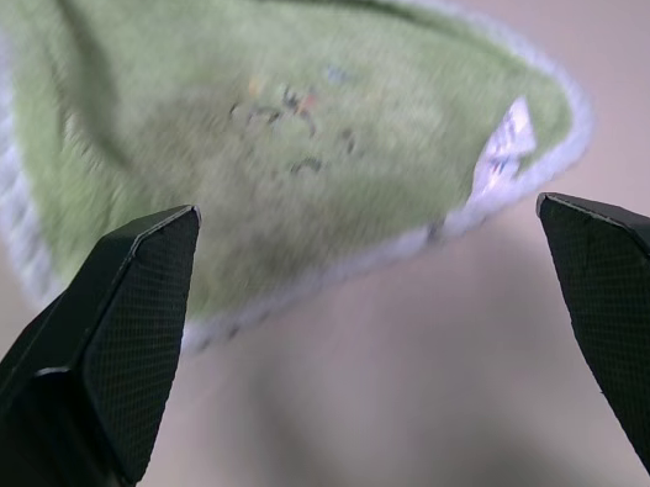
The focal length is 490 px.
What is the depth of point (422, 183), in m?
0.176
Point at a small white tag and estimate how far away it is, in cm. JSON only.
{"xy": [502, 149], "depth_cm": 19.1}
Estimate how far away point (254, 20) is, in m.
0.227
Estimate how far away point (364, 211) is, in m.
0.165
